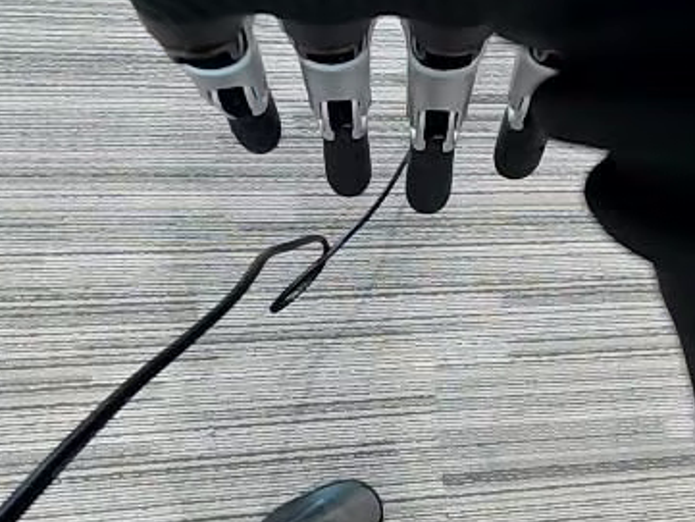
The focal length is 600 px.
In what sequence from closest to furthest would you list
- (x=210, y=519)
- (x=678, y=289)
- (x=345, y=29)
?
(x=678, y=289) < (x=345, y=29) < (x=210, y=519)

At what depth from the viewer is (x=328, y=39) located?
4.29 inches

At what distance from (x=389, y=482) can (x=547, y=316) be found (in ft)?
0.80

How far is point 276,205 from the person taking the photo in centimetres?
64.5

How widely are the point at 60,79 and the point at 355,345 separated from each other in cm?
41.5

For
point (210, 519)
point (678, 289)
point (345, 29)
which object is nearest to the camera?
point (678, 289)

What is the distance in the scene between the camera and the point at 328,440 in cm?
60.8

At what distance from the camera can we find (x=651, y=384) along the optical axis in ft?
2.07

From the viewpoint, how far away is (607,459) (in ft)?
2.00

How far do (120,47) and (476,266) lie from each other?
45.5cm

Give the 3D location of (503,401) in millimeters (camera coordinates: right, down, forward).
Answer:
(165, 149, 619)

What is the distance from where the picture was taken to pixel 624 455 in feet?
2.01

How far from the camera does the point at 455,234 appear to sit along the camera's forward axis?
0.66m

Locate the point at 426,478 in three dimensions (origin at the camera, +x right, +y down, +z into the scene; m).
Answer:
(0.080, 0.220, 0.601)

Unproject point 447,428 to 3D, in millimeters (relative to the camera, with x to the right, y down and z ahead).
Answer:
(104, 173, 612)

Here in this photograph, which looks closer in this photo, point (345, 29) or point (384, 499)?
point (345, 29)

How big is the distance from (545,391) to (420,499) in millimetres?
172

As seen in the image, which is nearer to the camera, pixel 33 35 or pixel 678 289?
pixel 678 289

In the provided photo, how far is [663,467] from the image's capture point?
2.008ft

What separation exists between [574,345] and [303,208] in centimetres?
33.0

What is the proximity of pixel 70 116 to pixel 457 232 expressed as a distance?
0.42 meters

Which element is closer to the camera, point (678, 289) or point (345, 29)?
point (678, 289)

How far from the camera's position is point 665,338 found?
64.3 centimetres
